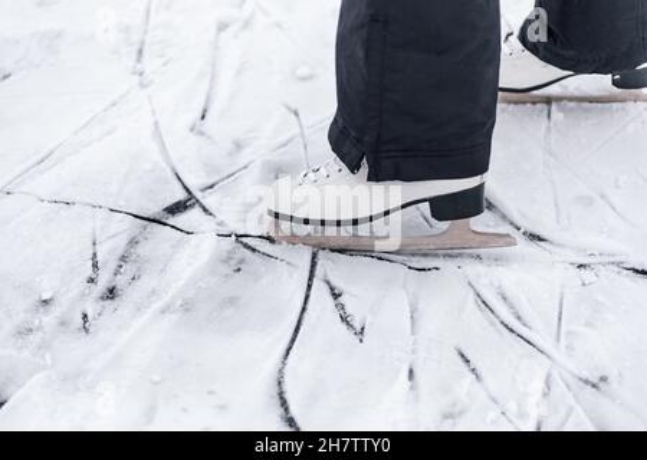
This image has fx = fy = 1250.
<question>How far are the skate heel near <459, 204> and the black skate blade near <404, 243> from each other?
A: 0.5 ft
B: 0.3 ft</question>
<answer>B</answer>
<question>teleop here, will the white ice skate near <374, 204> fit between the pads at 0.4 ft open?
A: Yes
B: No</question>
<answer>A</answer>
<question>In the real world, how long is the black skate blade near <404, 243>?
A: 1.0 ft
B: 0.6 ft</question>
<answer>A</answer>
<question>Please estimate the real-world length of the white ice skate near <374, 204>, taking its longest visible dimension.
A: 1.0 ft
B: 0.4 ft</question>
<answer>A</answer>
